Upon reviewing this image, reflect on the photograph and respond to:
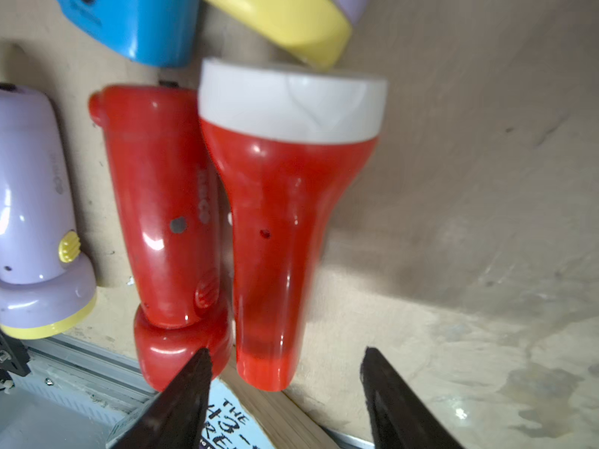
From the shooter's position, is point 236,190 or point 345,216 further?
point 345,216

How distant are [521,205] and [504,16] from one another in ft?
0.178

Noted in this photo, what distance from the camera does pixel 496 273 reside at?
10.2cm

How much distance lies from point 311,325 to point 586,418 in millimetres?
128

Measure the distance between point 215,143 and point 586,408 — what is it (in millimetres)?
184

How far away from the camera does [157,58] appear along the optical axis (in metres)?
0.075

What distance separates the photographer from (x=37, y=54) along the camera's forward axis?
108mm

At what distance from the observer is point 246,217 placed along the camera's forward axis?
0.073 m

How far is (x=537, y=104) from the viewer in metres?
0.077

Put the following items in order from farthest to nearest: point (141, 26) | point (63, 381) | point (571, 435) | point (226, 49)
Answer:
point (63, 381)
point (571, 435)
point (226, 49)
point (141, 26)

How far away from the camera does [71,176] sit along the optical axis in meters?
0.135

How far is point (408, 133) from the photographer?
0.088 meters

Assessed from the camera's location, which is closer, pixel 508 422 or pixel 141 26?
pixel 141 26

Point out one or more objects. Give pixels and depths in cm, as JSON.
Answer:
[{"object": "white-headed red flashlight", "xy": [282, 218], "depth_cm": 6.9}]

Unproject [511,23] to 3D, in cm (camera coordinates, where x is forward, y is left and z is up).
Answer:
(7.1, -5.8, 5.1)

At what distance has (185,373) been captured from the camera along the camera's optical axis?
0.254 feet

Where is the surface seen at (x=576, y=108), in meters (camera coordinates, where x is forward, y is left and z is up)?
(0.076, -0.079, 0.031)

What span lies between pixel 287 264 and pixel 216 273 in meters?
0.047
